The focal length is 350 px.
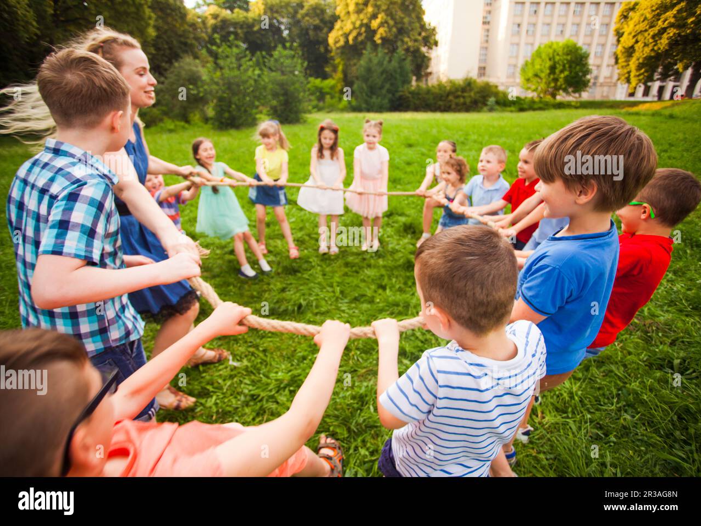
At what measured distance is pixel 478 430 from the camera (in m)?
1.36

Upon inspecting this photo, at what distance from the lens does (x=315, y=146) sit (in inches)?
225

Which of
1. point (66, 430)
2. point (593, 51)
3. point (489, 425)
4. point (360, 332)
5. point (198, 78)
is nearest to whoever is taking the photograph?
point (66, 430)

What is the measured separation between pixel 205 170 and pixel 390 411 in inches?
182

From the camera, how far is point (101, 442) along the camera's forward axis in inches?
37.5

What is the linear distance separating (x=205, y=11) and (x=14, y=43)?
101ft

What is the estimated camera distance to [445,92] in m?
22.7

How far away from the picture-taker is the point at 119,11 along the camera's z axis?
5104 millimetres

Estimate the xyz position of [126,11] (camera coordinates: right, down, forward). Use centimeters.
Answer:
(-342, -382, 530)

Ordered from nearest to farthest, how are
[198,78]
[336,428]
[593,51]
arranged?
[336,428] < [593,51] < [198,78]

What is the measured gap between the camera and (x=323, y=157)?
568 centimetres

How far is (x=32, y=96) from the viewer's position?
231 centimetres

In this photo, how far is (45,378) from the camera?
0.82 m

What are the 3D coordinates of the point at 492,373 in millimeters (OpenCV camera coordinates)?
(516, 403, 1277)

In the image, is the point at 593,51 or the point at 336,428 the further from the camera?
the point at 593,51

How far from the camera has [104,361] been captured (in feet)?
6.04

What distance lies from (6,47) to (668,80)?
6388mm

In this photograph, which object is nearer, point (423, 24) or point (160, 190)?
point (160, 190)

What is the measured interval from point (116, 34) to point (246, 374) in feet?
9.60

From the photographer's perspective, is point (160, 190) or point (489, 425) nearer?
point (489, 425)

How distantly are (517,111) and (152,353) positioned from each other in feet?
57.5

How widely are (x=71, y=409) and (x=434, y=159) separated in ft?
33.7
